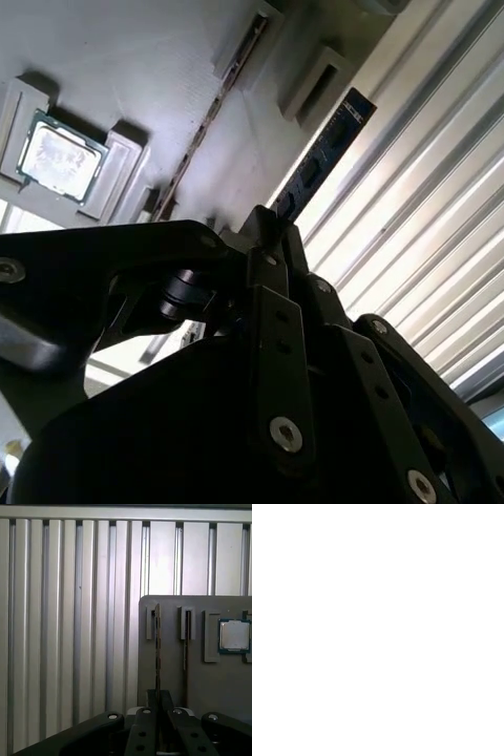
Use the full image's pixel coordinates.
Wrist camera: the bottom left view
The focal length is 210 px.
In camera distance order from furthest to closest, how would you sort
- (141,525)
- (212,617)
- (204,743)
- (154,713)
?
(141,525) → (212,617) → (154,713) → (204,743)

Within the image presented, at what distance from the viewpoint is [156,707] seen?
0.404 feet

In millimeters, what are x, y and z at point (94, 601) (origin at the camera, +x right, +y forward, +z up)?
(-36, 249, 34)

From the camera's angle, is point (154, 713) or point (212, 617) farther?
point (212, 617)

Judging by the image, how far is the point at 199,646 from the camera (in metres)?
0.230

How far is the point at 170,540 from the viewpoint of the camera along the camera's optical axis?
0.240m

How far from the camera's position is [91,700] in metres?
0.250

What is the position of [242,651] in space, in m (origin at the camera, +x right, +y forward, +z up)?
(0.127, 0.217, -0.023)

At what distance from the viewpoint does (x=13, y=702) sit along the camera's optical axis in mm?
259

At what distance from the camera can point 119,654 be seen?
0.246 metres

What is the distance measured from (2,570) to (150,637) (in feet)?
0.636

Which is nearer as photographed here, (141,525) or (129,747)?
(129,747)

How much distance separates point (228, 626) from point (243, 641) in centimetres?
2.3

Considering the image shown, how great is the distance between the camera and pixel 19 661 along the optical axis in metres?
0.258

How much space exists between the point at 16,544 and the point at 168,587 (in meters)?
0.189

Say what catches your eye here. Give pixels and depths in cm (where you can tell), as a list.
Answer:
- ram (158,641)
- grey holder (213,687): 23.0 cm
- processor chip (234,634): 21.6 cm

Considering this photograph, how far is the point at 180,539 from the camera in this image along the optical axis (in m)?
0.242

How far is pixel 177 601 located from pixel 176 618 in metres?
0.020
